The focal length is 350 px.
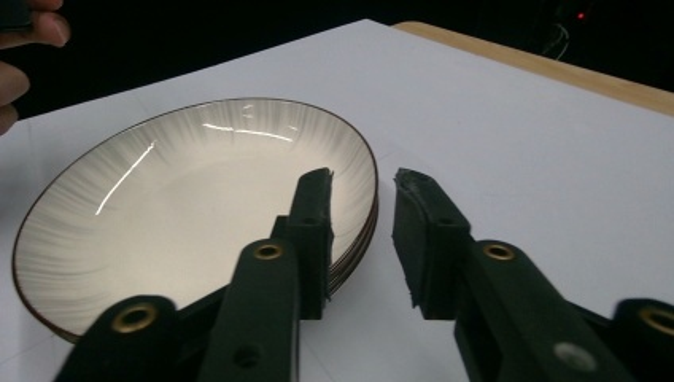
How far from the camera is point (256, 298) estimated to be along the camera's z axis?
6.0 cm

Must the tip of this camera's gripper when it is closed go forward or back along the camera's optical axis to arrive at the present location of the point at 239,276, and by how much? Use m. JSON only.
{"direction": "back", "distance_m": 0.046}

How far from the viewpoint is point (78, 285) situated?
0.167 m

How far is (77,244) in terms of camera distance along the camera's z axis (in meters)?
0.185

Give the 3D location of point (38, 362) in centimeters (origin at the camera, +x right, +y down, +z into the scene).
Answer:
(-14.0, 8.0, 16.2)

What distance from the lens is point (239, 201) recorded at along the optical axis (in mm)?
226

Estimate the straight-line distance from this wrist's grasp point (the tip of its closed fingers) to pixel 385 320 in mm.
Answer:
80

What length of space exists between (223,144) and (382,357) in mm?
184

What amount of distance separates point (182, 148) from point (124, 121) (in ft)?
0.416

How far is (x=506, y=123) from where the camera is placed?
0.291 metres

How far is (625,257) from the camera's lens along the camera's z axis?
0.613ft

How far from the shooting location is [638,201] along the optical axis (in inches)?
8.53

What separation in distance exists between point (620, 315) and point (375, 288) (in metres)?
0.128

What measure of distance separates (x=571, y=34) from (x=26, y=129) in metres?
1.910

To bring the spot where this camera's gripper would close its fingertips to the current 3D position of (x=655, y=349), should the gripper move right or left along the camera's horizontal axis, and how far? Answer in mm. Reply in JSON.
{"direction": "right", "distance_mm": 40}

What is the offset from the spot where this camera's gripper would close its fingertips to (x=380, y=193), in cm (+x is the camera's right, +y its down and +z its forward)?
(2.2, -0.7, 12.4)

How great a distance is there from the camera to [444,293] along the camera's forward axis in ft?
0.264

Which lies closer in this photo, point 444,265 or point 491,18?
point 444,265

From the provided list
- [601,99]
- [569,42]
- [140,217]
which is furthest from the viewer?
[569,42]

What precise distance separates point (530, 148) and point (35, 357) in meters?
0.329

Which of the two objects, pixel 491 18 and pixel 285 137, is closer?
pixel 285 137

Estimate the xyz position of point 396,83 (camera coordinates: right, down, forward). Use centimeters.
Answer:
(6.3, -11.3, 35.8)

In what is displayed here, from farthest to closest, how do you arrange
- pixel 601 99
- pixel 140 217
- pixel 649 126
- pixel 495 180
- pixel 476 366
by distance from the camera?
pixel 601 99
pixel 649 126
pixel 495 180
pixel 140 217
pixel 476 366

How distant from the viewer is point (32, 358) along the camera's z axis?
0.163m

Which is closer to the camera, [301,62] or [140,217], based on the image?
[140,217]

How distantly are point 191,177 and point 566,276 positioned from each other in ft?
0.786

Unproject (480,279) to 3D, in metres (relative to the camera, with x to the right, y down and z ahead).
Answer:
(0.028, 0.017, 0.065)
